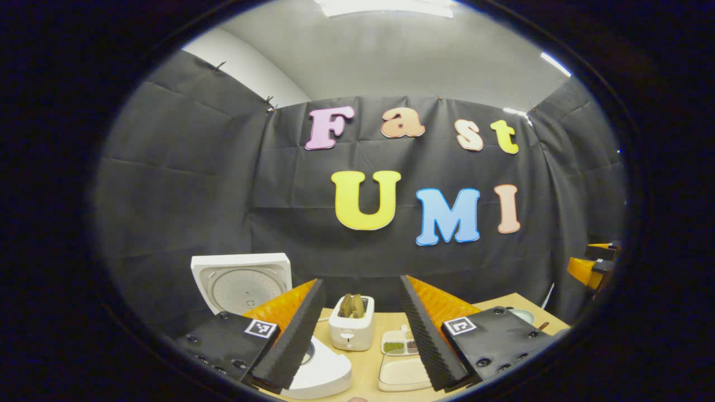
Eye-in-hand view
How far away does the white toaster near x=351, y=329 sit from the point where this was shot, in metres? 0.423 metres.
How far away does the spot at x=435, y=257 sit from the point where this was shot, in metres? 0.846 metres.
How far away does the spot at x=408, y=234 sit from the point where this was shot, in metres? 0.882 metres.
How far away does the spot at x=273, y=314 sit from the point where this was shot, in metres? 0.082 metres.
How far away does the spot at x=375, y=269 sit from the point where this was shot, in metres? 0.884 metres.
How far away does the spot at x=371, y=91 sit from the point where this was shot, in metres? 2.232 metres.
